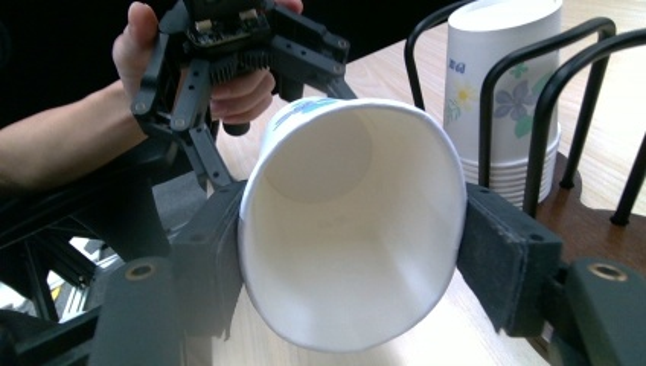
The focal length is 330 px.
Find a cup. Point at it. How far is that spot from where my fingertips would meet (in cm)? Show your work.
Where the fingertips would meet: pixel (348, 202), depth ~ 11.2 cm
Cup: pixel (352, 208), depth ~ 15.6 cm
Forward = object depth - fingertip depth = 15.6 - 11.2 = 4.4 cm
Right of the fingertips ~ 0.5 cm
Down from the fingertips ~ 0.5 cm
Straight-line distance = sqrt(forward**2 + right**2 + down**2) = sqrt(4.4**2 + 0.5**2 + 0.5**2) = 4.5 cm
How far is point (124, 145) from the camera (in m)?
0.34
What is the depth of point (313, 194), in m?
0.16
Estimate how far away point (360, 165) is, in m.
0.16
